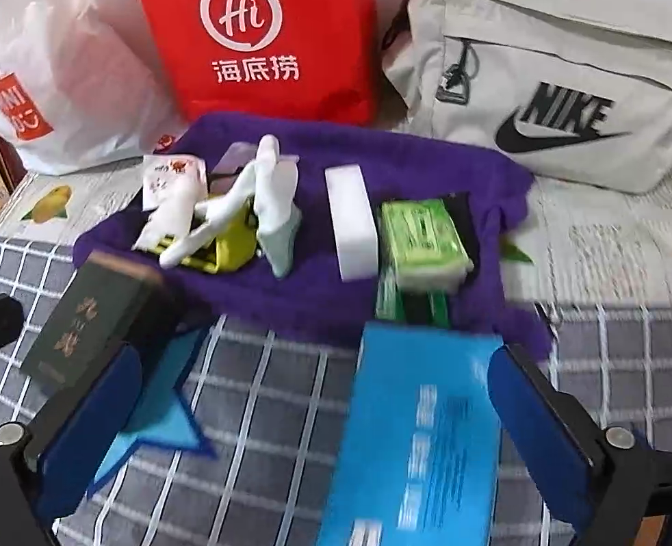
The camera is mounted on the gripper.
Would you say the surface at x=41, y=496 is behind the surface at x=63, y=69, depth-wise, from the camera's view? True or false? false
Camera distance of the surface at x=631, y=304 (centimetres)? 28.2
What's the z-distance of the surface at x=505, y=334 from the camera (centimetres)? 26.9
